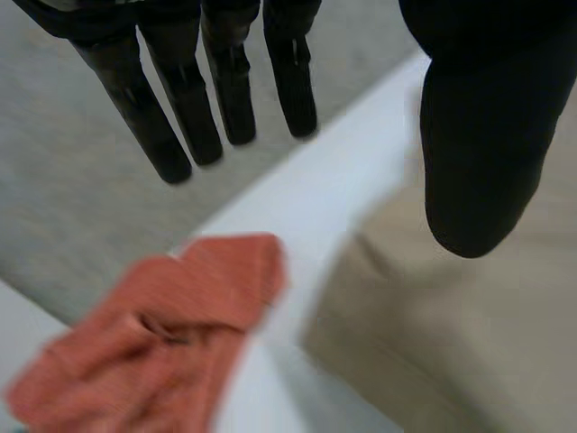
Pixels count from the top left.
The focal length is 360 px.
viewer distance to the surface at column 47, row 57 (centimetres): 53.8
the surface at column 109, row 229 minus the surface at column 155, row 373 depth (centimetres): 32.3
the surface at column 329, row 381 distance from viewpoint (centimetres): 28.1
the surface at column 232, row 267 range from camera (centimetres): 38.2
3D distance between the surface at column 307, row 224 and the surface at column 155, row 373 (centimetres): 26.3
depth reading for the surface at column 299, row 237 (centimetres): 47.4
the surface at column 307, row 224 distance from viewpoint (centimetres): 49.2
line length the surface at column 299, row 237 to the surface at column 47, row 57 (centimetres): 47.7
